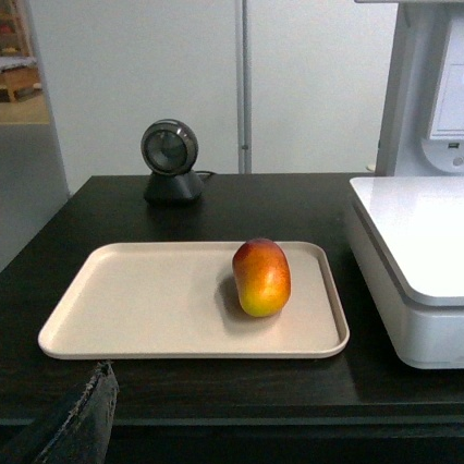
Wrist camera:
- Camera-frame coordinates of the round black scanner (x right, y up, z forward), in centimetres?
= (-12.8, 18.1, 71.9)
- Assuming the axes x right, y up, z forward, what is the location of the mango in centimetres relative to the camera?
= (1.2, -0.6, 44.2)
